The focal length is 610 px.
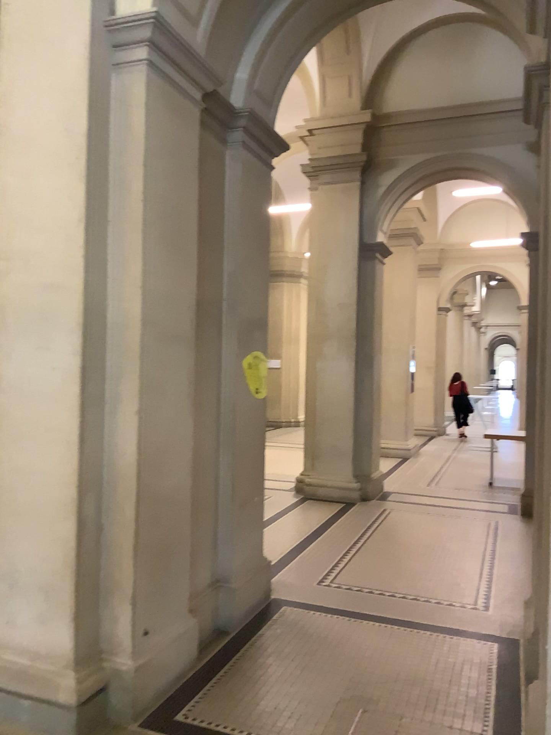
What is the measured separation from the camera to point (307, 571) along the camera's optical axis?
185 inches

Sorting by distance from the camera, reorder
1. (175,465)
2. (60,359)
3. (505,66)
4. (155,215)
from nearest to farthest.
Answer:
(60,359) → (155,215) → (175,465) → (505,66)

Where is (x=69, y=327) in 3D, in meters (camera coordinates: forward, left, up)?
(2.73, 0.92, 0.14)

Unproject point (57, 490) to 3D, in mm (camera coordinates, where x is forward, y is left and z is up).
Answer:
(2746, 973, -590)

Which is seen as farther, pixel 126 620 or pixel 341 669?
pixel 341 669

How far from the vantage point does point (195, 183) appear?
346 centimetres

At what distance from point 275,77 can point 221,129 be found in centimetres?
69

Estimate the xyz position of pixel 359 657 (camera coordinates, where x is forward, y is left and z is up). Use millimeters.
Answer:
(3408, -470, -1659)

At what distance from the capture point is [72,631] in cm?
270

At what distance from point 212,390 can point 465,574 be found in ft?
8.25

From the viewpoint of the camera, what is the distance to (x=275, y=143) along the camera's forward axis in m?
4.22

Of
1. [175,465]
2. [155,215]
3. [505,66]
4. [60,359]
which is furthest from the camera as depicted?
[505,66]

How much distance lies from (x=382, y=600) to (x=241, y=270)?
7.97 feet

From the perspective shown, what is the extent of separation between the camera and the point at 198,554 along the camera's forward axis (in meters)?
3.62

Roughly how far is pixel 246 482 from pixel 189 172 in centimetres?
197

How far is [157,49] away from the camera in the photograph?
289 cm

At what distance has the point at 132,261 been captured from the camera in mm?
2852

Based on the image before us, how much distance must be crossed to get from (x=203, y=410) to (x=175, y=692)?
4.91 ft

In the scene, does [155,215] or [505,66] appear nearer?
[155,215]

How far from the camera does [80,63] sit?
9.06ft

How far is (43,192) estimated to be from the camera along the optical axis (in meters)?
2.81

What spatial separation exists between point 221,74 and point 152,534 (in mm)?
2665
